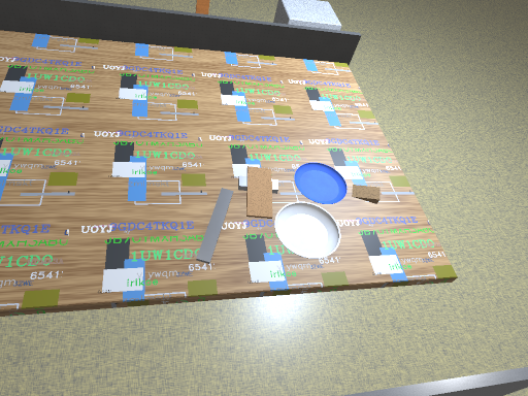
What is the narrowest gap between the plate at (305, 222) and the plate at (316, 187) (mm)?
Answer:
14
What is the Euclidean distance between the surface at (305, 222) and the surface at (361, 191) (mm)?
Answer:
215
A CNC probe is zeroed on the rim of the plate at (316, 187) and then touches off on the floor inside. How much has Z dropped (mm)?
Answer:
12
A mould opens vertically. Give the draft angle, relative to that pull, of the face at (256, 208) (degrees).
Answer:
78
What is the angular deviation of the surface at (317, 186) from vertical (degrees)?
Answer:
90
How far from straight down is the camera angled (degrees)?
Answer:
41
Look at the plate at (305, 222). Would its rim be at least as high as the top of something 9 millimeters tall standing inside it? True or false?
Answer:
True.
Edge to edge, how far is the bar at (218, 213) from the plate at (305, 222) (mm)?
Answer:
120
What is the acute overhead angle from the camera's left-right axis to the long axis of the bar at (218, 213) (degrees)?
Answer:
79
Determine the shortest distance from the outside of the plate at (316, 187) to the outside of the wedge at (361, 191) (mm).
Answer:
26
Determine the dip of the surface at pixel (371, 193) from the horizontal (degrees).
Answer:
16
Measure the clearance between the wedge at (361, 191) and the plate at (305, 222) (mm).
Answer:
122
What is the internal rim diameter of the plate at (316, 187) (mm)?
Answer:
149
